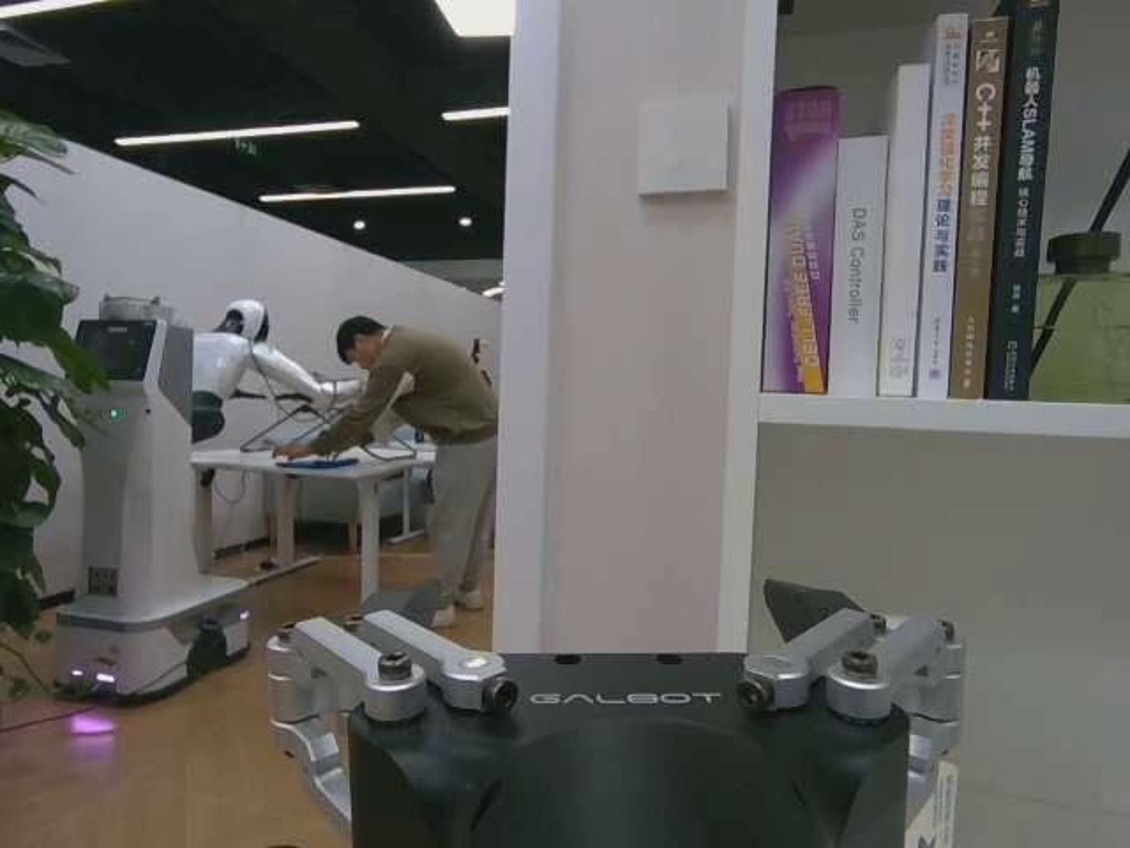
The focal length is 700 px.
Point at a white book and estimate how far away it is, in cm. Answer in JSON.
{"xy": [860, 163], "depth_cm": 45.2}
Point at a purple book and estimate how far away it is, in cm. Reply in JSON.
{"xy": [806, 113], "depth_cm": 46.0}
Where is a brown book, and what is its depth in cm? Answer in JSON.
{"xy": [986, 34], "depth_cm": 42.3}
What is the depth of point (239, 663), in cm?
264.4
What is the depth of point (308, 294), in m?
4.607
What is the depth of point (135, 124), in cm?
657.6
